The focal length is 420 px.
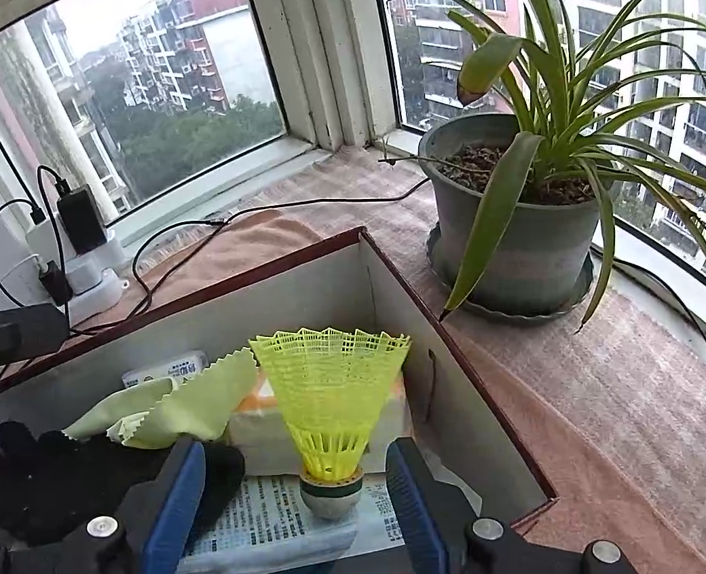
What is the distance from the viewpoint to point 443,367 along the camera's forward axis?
7.93 inches

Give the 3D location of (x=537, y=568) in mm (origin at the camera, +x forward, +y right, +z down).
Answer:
(64, 40, 54)

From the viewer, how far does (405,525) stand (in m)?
0.090

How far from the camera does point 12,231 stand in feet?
1.087

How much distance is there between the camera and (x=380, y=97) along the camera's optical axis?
0.519m

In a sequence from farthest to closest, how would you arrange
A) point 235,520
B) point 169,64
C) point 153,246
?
point 169,64
point 153,246
point 235,520

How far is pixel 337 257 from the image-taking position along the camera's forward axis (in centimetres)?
25.9

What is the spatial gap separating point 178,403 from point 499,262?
0.226 metres

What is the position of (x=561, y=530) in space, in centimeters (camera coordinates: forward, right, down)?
(19.7, 13.1, 13.8)

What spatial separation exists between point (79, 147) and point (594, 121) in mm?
910

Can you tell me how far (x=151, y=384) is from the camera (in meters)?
0.199

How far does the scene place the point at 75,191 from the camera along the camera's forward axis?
0.362m

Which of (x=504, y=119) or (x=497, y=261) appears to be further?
(x=504, y=119)

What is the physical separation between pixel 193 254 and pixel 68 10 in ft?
2.198

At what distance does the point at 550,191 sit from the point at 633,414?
17.0 centimetres

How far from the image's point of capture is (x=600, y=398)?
25.9 cm

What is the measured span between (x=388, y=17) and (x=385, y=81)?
0.295 feet

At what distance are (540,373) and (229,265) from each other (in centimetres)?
30.7

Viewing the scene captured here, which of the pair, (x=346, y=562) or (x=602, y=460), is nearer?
(x=346, y=562)

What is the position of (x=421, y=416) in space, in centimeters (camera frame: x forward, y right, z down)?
(26.0, 4.6, 8.2)

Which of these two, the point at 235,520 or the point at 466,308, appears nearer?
the point at 235,520

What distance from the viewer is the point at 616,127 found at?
238mm

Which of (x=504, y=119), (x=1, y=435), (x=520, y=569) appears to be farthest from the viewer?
(x=504, y=119)
